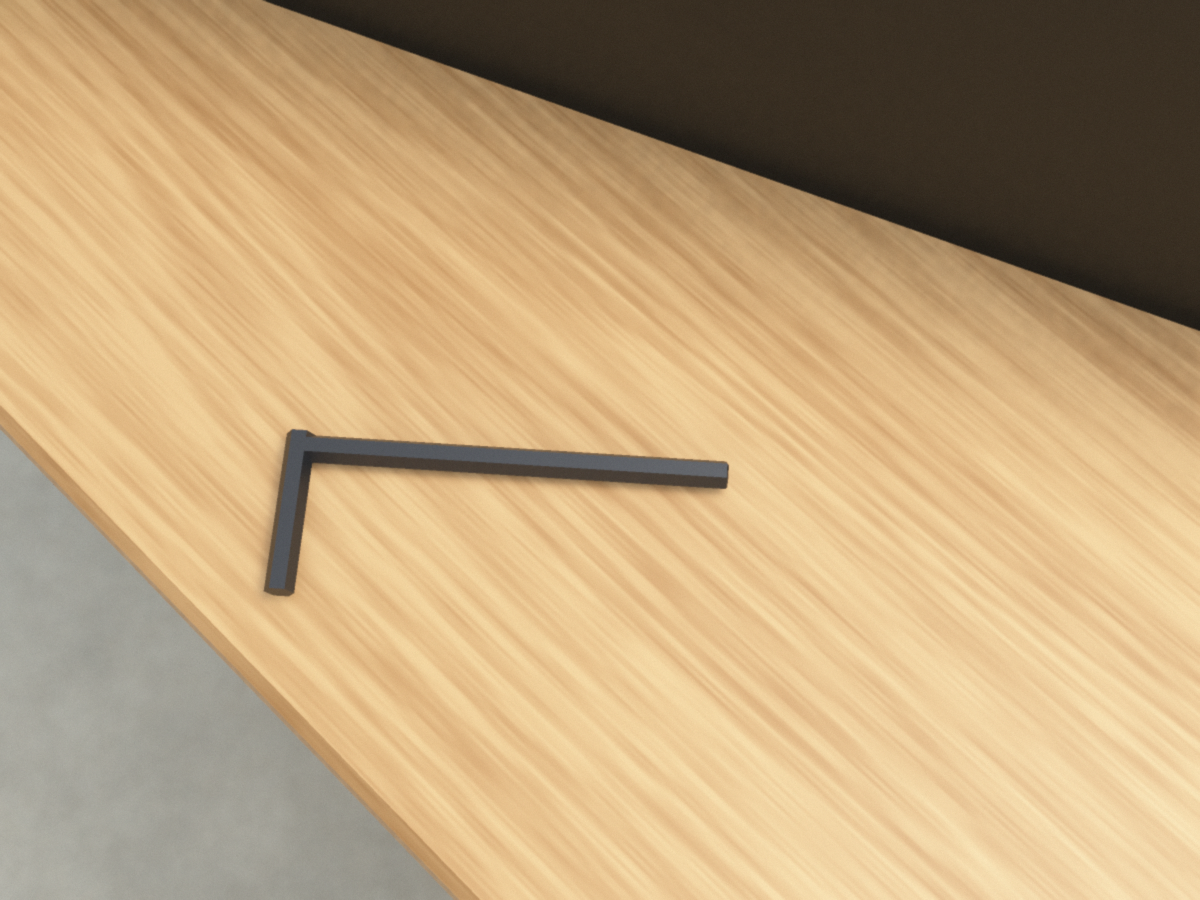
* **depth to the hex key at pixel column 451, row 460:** 9 inches
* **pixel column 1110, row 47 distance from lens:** 8 inches
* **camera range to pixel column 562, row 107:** 10 inches
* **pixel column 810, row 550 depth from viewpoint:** 9 inches
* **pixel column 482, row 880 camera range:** 9 inches
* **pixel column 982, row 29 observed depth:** 8 inches
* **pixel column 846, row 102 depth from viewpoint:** 9 inches
